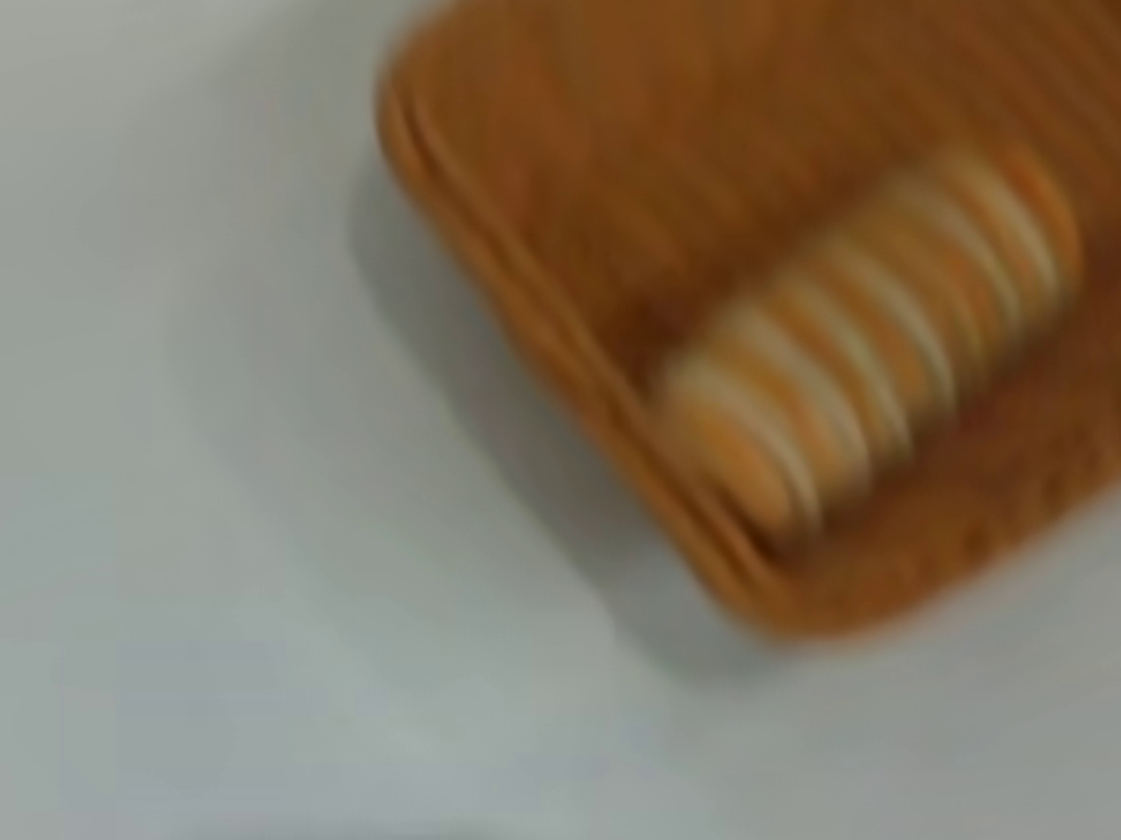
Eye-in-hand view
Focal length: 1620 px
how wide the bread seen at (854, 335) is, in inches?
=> 2.5 inches
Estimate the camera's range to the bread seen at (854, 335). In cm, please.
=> 44.0 centimetres
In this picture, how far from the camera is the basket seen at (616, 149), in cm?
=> 49.5 centimetres
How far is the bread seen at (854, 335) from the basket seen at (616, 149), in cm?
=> 10.4 centimetres
